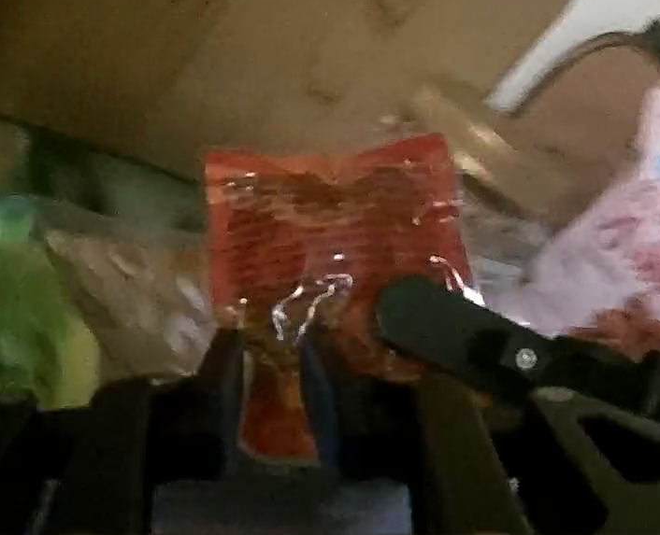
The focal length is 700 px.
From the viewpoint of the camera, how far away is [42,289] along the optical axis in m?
0.175

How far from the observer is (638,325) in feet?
1.462

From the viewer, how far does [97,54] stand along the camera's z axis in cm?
28.1

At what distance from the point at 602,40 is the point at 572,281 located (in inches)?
6.62

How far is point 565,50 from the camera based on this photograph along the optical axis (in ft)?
1.239

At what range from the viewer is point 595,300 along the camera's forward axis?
0.456 m

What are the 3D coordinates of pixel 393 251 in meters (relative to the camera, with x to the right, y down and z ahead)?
(0.015, -0.004, 0.171)

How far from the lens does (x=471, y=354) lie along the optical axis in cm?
16.3

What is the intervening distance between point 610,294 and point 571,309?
3.2 cm

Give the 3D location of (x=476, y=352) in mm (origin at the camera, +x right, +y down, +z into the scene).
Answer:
(35, 21, 162)

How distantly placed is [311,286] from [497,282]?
7.66 inches

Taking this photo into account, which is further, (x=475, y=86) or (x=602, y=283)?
(x=602, y=283)

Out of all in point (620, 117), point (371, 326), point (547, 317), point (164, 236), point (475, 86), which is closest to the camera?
point (371, 326)

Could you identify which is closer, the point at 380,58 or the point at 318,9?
the point at 318,9

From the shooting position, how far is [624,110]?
41.4cm

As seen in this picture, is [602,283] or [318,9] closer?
[318,9]

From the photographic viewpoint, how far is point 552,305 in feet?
1.575

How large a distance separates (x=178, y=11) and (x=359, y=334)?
0.597ft

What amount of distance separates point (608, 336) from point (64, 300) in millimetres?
387

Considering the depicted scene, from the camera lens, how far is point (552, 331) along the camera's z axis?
485 millimetres

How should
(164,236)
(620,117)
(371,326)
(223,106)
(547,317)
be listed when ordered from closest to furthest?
(371,326) → (164,236) → (223,106) → (620,117) → (547,317)

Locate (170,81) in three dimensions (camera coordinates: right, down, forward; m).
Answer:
(-0.073, -0.085, 0.306)

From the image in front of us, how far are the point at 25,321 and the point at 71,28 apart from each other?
6.09 inches
